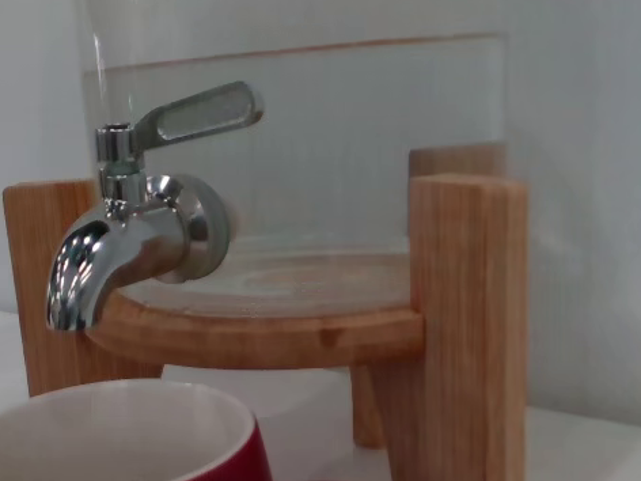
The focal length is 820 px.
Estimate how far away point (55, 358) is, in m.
0.309
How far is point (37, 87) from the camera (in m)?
0.602
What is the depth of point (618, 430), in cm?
39.1
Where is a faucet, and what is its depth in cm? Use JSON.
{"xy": [131, 231], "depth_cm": 22.6}
